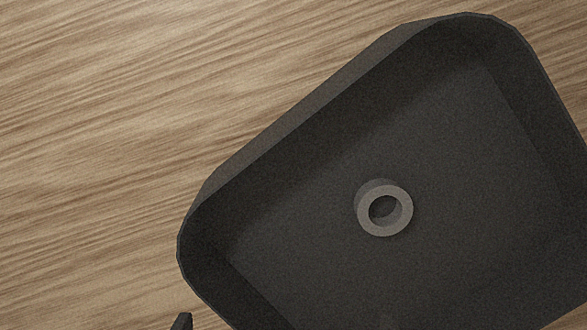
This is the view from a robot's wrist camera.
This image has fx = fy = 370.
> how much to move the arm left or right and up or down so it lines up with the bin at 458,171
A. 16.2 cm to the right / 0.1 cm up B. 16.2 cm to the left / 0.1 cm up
A. 16.2 cm to the right / 0.1 cm up
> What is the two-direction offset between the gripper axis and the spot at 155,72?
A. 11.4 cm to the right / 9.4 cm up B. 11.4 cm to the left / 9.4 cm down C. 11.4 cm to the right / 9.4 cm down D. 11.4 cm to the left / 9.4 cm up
D. 11.4 cm to the left / 9.4 cm up
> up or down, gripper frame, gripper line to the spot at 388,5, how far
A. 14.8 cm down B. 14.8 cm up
B. 14.8 cm up
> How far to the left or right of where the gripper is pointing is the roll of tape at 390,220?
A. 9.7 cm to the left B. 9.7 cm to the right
B. 9.7 cm to the right
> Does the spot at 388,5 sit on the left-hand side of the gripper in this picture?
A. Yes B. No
B. No
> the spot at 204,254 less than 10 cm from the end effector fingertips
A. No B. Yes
A. No
